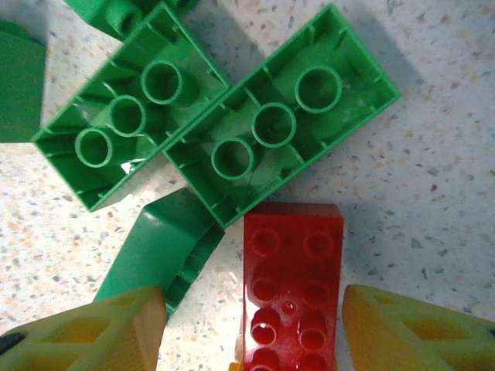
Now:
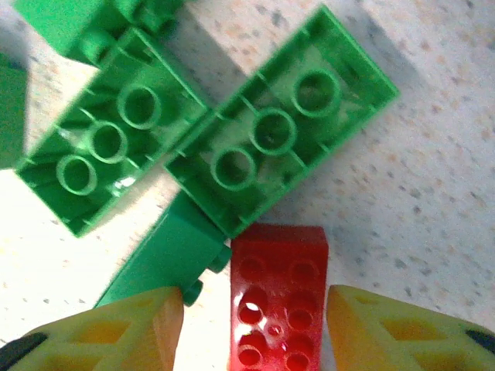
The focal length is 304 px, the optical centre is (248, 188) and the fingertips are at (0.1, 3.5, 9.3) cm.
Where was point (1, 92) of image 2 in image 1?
[20, 64]
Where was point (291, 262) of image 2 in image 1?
[306, 234]
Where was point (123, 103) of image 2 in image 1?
[145, 77]
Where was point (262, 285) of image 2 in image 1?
[276, 258]
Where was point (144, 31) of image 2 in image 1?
[169, 5]
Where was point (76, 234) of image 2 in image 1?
[90, 208]
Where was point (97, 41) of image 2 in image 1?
[121, 9]
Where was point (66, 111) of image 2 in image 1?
[88, 82]
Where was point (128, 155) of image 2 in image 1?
[146, 131]
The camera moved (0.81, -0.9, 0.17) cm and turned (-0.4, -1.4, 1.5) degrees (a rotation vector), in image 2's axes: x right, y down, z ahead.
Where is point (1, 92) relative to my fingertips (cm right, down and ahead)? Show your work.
In image 1: (20, 64)
Lens distortion: small
With the camera's turn undone = (20, 64) rotated by (0.4, 1.4, -1.5) degrees = (28, 70)
Shift in x = 28 - 1 = 27 px
Pixels from centre = 28 - 248 = -220 px
Depth = (focal length × move right - pixels from centre × move ahead) / shift = (304 × 0.81 - (-220) × 0.17) / 27 = (246.24 - (-37.4)) / 27 = 283.64 / 27 = 10.5 cm
Right of the camera ≈ -8.7 cm
Down from the camera ≈ -3.4 cm
From the fingertips = (right, down, depth) - fingertips = (-8.7, -3.4, 10.5) - (0.1, 3.5, 9.3) = (-8.8, -6.9, 1.2) cm
Between the fingers? no
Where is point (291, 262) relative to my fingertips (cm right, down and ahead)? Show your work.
In image 1: (306, 234)
Lens distortion: small
With the camera's turn undone = (306, 234) rotated by (0.4, 1.4, -1.5) degrees = (315, 230)
Shift in y = 230 - 262 = -32 px
Pixels from centre = 230 - 188 = 42 px
Depth = (focal length × move down - pixels from centre × move ahead) / shift = (304 × (-0.9) - 42 × 0.17) / (-32) = (-273.6 - 7.14) / (-32) = -280.74 / (-32) = 8.8 cm
Right of the camera = (x - centre x) × depth / focal length = (291 - 248) × 8.8 / 304 = 1.2 cm
Down from the camera = (y - centre y) × depth / focal length = (262 - 188) × 8.8 / 304 = 2.1 cm
From the fingertips = (right, down, depth) - fingertips = (1.2, 2.1, 8.8) - (0.1, 3.5, 9.3) = (1.1, -1.4, -0.5) cm
Between the fingers? maybe
